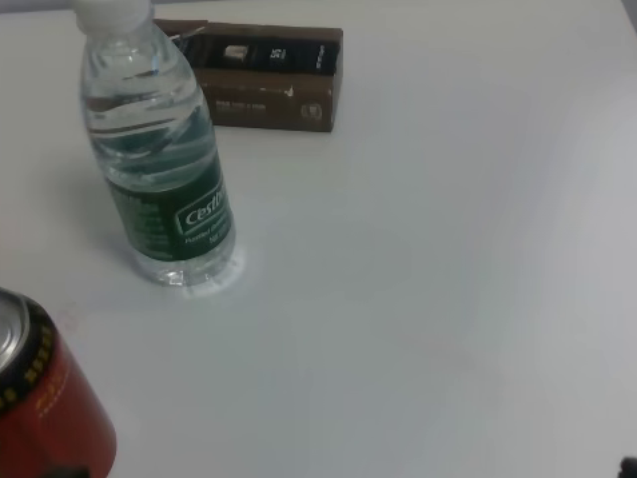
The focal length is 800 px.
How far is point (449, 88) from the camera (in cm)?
56.8
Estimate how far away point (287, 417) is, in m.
0.414
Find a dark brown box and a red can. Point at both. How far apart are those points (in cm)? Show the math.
Dark brown box: pixel (273, 78), depth ≈ 51.7 cm
Red can: pixel (6, 402), depth ≈ 30.9 cm
Difference in the image plane ≈ 20.4 cm
Depth difference = 51.7 - 30.9 = 20.8 cm
Distance = √(difference in the image plane² + depth difference²) = √(20.4² + 20.8²) = 29.1 cm
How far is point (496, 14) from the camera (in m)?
0.620
